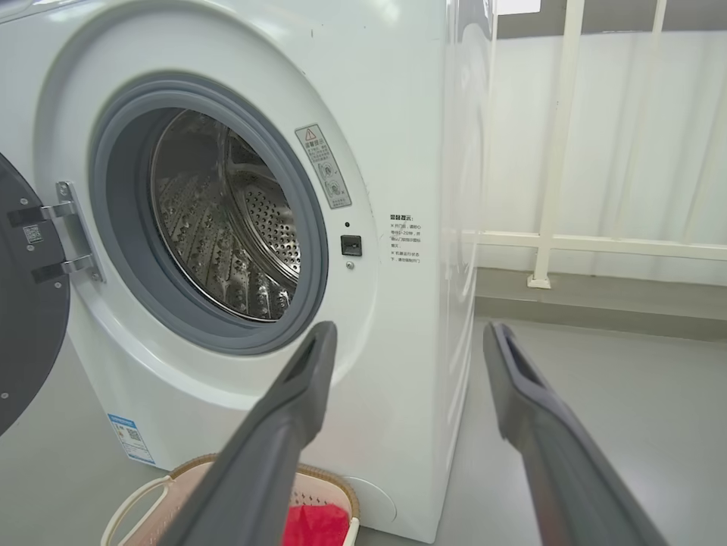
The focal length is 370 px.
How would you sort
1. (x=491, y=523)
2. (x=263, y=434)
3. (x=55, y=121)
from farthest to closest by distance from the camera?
(x=491, y=523), (x=55, y=121), (x=263, y=434)

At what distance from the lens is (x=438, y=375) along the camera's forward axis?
0.398m

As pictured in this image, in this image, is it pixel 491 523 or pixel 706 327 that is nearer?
pixel 491 523

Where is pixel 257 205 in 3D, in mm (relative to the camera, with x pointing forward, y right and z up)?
(778, -218, 137)

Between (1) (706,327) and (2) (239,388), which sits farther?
(1) (706,327)

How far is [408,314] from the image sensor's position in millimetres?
375

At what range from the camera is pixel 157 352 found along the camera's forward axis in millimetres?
576

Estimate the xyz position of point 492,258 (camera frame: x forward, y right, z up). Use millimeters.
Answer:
(1207, 427, 49)

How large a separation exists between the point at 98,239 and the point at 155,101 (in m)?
0.234

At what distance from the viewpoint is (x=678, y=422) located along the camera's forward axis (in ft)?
2.331

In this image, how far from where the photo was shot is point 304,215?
0.395 meters

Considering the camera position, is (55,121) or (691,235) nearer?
(55,121)

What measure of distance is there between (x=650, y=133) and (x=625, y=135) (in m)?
0.063

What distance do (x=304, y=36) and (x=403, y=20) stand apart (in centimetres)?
8.7

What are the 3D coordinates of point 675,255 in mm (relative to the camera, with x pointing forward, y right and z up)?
(980, 894, 49)

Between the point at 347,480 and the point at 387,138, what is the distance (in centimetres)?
43.8

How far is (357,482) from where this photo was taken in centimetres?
49.4

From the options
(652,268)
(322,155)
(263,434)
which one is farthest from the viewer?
(652,268)

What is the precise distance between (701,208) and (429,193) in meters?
1.114

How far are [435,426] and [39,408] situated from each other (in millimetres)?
1006

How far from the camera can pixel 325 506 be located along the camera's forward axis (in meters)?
0.477

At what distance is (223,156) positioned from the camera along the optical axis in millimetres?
721

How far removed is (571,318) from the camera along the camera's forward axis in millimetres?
1043
